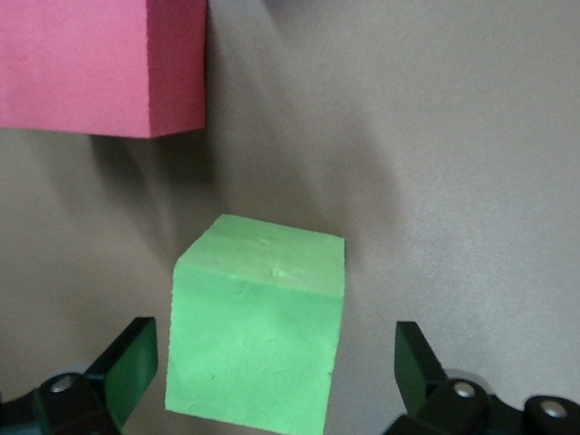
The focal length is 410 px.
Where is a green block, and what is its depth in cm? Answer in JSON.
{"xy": [258, 303], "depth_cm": 13.6}
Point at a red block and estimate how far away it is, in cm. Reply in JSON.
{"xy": [88, 21], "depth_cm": 12.3}
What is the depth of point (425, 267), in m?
0.192
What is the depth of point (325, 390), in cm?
14.0
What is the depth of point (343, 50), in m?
0.175
